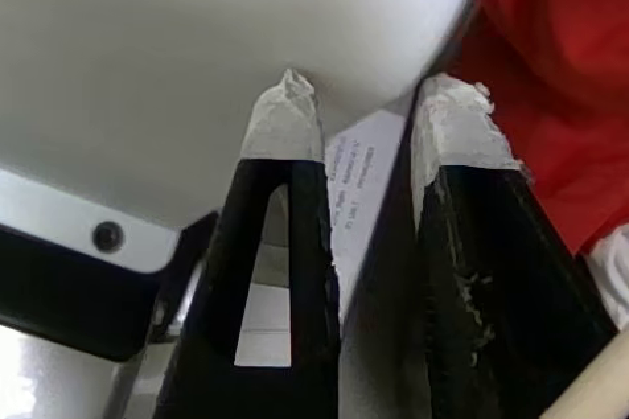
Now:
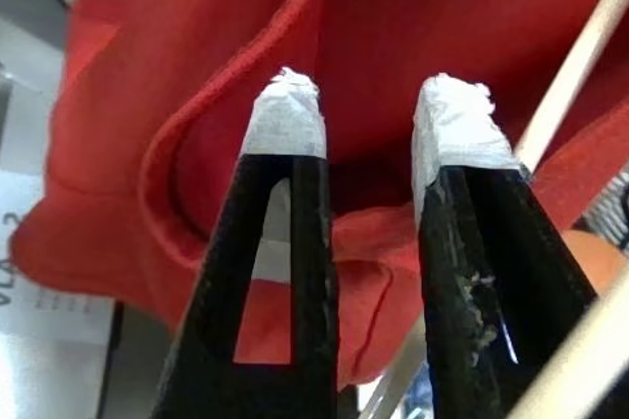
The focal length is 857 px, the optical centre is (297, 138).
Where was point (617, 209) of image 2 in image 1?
out of view
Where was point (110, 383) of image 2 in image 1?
[355, 300]
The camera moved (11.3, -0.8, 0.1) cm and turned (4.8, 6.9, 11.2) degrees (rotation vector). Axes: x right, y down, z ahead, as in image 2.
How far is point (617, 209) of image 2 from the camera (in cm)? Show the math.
In image 1: out of view, so can't triangulate
Depth ≈ 59.6 cm
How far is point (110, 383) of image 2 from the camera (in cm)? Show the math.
In image 1: (355, 300)
Lens distortion: small
Corrected for the turn = (355, 300) rotated by (-4.8, -6.9, -11.2) degrees = (290, 370)
Shift in x = 290 − 110 = 180 px
Pixels from centre = 290 − 297 = -7 px
Depth = (focal length × move right − pixels from centre × move ahead) ÷ shift = (857 × 11.3 − (-7) × 0.1) ÷ 180 = (9684.1 − (-0.7)) ÷ 180 = 9684.8 ÷ 180 = 53.8 cm
